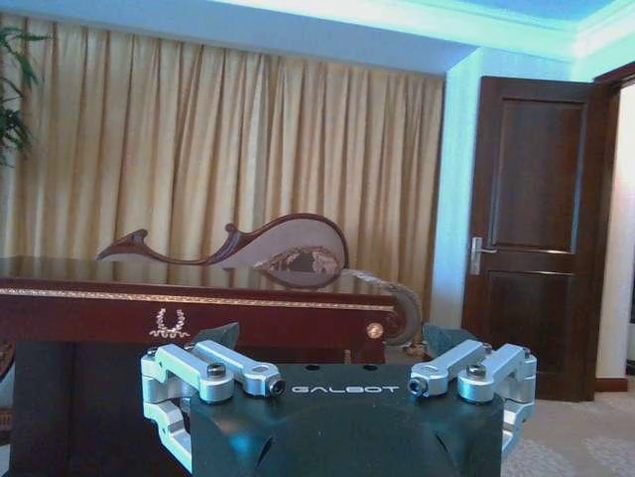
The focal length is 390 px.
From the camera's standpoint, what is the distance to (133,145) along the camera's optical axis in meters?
2.937

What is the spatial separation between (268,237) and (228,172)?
2.551 ft

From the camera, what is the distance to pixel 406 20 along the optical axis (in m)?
2.437

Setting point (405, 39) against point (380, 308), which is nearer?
point (380, 308)

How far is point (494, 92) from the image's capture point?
2.412 m

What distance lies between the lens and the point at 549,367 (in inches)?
96.05

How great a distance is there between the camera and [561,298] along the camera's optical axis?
7.950ft

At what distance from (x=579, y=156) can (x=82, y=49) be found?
3.511 metres

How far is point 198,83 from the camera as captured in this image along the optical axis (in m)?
3.014

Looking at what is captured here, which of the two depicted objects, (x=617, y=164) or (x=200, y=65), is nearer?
(x=617, y=164)

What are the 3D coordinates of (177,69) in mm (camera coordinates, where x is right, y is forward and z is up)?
(-1045, 2967, 1321)

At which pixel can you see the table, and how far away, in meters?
[198,298], 0.975 meters

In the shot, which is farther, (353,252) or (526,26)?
(353,252)

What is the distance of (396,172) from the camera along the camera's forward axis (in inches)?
129.98

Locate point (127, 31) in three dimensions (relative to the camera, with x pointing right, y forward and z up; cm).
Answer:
(-137.4, 284.9, 155.2)

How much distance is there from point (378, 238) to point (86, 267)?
99.54 inches

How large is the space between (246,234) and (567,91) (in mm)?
2221

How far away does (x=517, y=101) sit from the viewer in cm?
241.2
